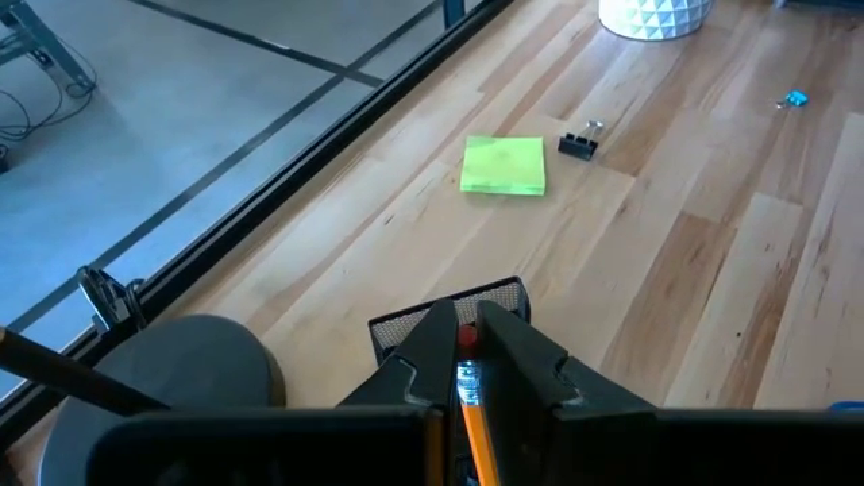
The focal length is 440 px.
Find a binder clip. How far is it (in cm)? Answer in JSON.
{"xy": [581, 146], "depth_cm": 41.5}
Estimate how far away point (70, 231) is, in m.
1.80
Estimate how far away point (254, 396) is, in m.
0.29
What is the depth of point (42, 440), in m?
0.32
